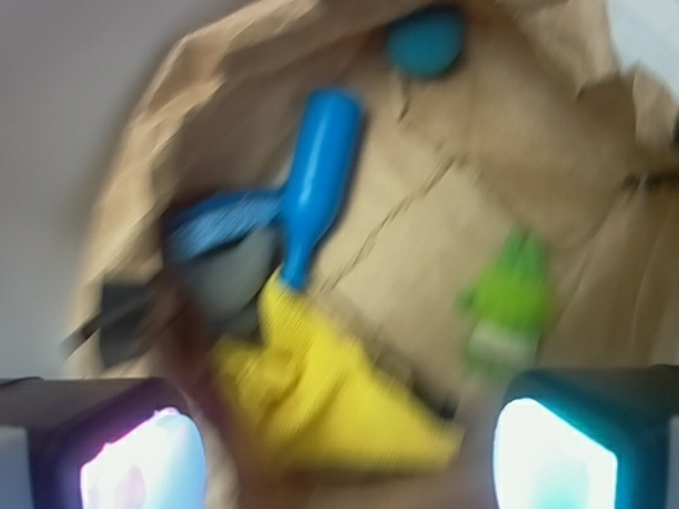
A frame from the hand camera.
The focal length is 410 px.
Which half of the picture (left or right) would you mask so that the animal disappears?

right

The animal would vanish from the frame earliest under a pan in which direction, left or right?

left

